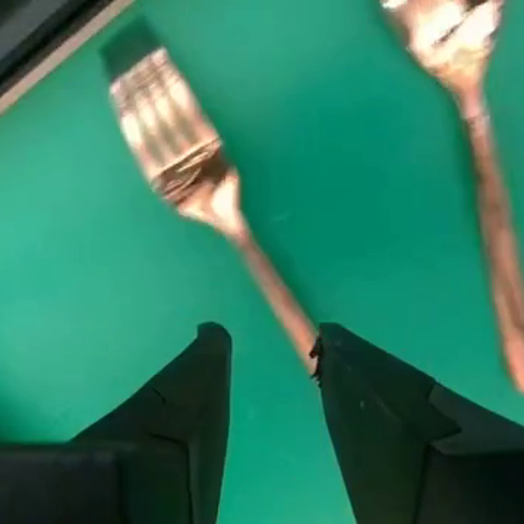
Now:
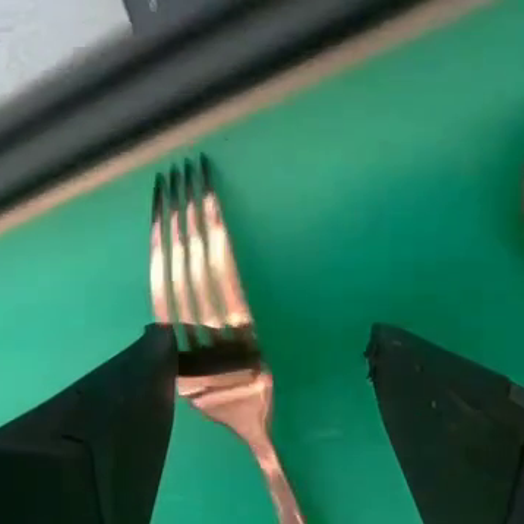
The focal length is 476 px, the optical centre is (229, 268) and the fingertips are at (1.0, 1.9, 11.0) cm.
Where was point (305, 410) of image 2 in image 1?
[267, 201]
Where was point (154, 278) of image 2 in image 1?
[130, 135]
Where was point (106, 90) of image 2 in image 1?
out of view
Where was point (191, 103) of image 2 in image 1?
out of view
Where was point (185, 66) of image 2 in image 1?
out of view
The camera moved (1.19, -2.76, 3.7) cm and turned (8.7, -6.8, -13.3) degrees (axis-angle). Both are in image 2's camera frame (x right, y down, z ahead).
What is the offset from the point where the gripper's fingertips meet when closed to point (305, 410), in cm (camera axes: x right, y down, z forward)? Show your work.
Match in image 1: (267, 201)
Lens distortion: small
Without the rotation = (267, 201) rotated by (-8.7, 6.8, 13.3) degrees = (330, 290)
Shift in y = 290 - 410 = -120 px
Pixels from centre = 290 - 268 = 22 px
Depth = (focal length * move down - pixels from centre * move ahead) / shift = (476 * (-2.76) - 22 * 3.7) / (-120) = (-1313.76 - 81.4) / (-120) = -1395.16 / (-120) = 11.6 cm
Right of the camera = (x - centre x) * depth / focal length = (305 - 229) * 11.6 / 476 = 1.9 cm
Down from the camera = (y - centre y) * depth / focal length = (410 - 268) * 11.6 / 476 = 3.5 cm
Offset = (right, down, depth) - fingertips = (1.9, 3.5, 11.6) - (1.0, 1.9, 11.0) = (0.9, 1.6, 0.6) cm
Would closing now pinch that exact spot? maybe
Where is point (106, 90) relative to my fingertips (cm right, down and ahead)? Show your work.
Match in image 1: out of view, so can't triangulate
Depth by eye ~ 11.6 cm
Right of the camera = (x - centre x) * depth / focal length = (106 - 229) * 11.6 / 476 = -3.0 cm
Down from the camera = (y - centre y) * depth / focal length = (90 - 268) * 11.6 / 476 = -4.3 cm
Offset = (right, down, depth) - fingertips = (-3.0, -4.3, 11.6) - (1.0, 1.9, 11.0) = (-4.0, -6.2, 0.6) cm
Would closing now pinch that exact spot? no
